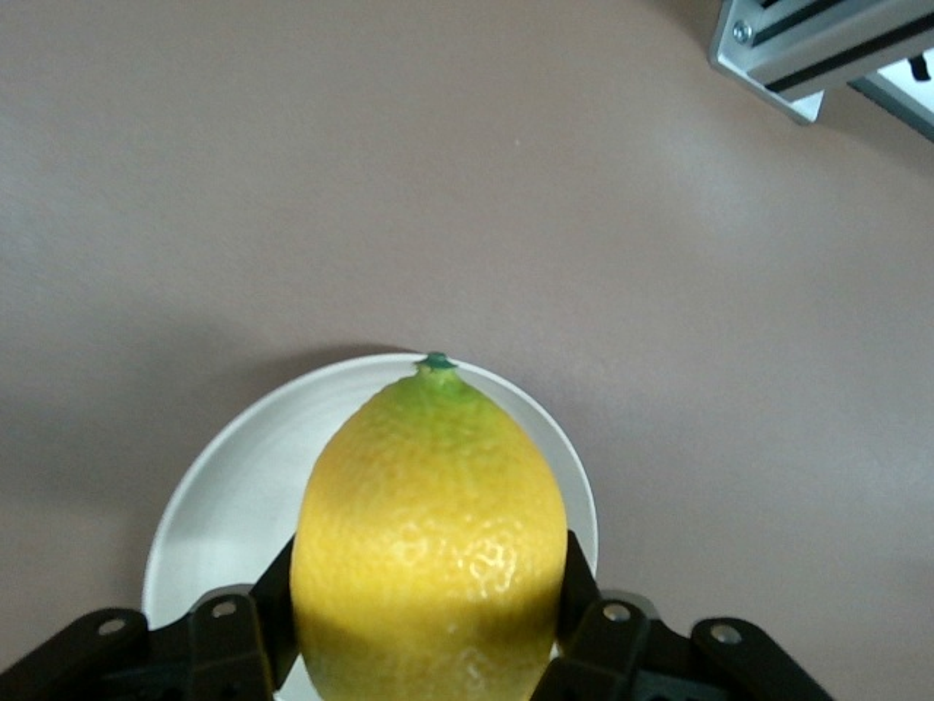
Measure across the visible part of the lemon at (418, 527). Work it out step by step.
Physical span: about 5.5 cm
Edge pixels: (298, 527), (565, 527)
Apparent span = 565 - 298 = 267 px
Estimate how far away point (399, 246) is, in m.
0.257
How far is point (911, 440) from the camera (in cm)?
39.2
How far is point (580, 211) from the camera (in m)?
0.287
